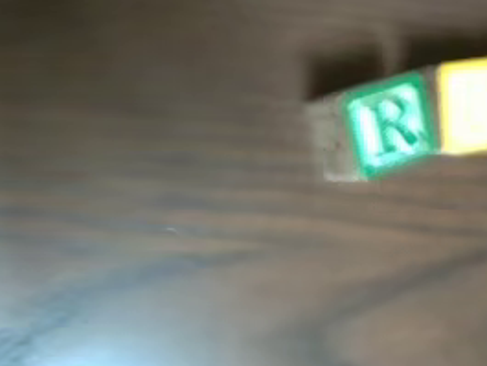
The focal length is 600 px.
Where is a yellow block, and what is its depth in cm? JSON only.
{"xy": [476, 81], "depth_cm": 20.2}
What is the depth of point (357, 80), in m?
0.22
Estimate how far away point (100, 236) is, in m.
0.21
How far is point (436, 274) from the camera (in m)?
0.24
